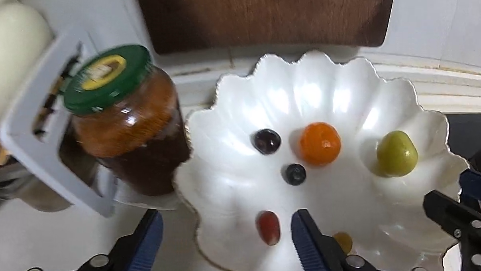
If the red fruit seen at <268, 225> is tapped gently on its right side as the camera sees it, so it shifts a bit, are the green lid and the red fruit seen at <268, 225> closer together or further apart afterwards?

closer together

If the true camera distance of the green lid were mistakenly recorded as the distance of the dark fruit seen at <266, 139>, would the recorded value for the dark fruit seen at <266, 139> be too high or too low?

too low

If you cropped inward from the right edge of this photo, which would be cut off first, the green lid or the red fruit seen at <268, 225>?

the red fruit

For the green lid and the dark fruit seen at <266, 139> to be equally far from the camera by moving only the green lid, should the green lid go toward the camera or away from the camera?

away from the camera

